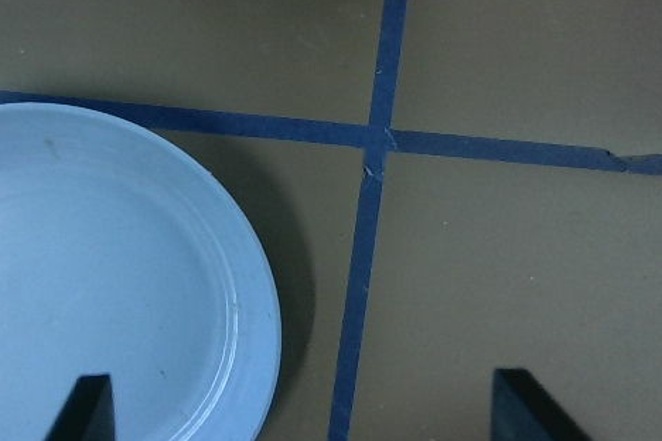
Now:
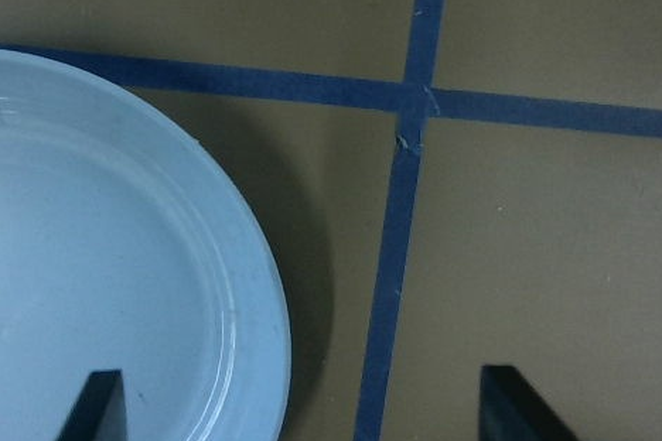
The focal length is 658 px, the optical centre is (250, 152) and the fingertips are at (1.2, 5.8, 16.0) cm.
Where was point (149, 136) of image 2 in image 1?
[171, 168]
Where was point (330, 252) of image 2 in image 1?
[312, 257]
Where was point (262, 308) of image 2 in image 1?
[258, 301]
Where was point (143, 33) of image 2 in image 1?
[167, 87]
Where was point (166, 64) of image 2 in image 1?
[184, 111]
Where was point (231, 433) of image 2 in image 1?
[233, 402]
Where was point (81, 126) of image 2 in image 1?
[119, 160]
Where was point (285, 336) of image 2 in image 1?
[277, 323]
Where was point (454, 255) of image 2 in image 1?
[410, 259]
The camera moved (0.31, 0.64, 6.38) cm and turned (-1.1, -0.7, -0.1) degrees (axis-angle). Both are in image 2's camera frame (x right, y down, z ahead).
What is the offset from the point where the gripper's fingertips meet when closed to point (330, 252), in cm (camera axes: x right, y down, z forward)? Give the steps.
Match in image 1: (312, 257)
Lens distortion: small
Without the rotation = (312, 257) rotated by (1.1, 0.7, 0.1) degrees = (320, 244)
Shift in x = 320 - 330 = -10 px
Pixels from centre = 320 - 250 = 70 px
Depth = (focal length * move right - pixels from centre * move ahead) / shift = (658 * 0.31 - 70 * 6.38) / (-10) = (203.98 - 446.6) / (-10) = -242.62 / (-10) = 24.3 cm
Right of the camera = (x - centre x) * depth / focal length = (330 - 250) * 24.3 / 658 = 3.0 cm
Down from the camera = (y - centre y) * depth / focal length = (252 - 152) * 24.3 / 658 = 3.7 cm
Offset = (right, down, depth) - fingertips = (3.0, 3.7, 24.3) - (1.2, 5.8, 16.0) = (1.8, -2.1, 8.3) cm
Between the fingers? no
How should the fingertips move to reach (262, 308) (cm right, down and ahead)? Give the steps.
Match in image 1: (258, 301)
Lens distortion: small
Without the rotation = (258, 301) rotated by (1.1, 0.7, 0.1) degrees = (266, 288)
Shift in y = 288 - 308 = -20 px
Pixels from centre = 288 - 152 = 136 px
Depth = (focal length * move down - pixels from centre * move ahead) / shift = (658 * 0.64 - 136 * 6.38) / (-20) = (421.12 - 867.68) / (-20) = -446.56 / (-20) = 22.3 cm
Right of the camera = (x - centre x) * depth / focal length = (262 - 250) * 22.3 / 658 = 0.4 cm
Down from the camera = (y - centre y) * depth / focal length = (308 - 152) * 22.3 / 658 = 5.3 cm
Offset = (right, down, depth) - fingertips = (0.4, 5.3, 22.3) - (1.2, 5.8, 16.0) = (-0.8, -0.5, 6.3) cm
Between the fingers? no
